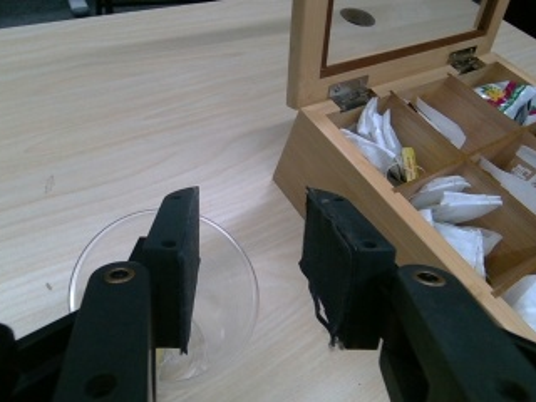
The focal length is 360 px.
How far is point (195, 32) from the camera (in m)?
0.42
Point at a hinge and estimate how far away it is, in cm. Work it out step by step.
Pixel: (349, 92)
Edge pixels: (346, 80), (354, 108)
Size in pixels = sqrt((354 - 346)^2 + (108 - 80)^2) = 29 px
True size: about 2.0 cm
Depth = focal length * true size / size in pixels = 360 * 2.0 / 29 = 24.8 cm
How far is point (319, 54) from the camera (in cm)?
23.3
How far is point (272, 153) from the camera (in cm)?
32.0
